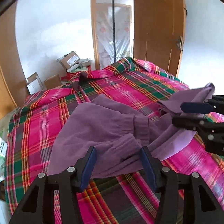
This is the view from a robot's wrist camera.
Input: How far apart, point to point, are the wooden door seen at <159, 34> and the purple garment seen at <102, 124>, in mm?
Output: 1481
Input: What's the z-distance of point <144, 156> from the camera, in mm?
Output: 92
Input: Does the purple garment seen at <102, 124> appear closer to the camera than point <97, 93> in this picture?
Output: yes
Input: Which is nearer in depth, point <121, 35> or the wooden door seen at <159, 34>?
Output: wooden door seen at <159, 34>
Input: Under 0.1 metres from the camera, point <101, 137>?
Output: no
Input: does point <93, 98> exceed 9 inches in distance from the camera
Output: yes
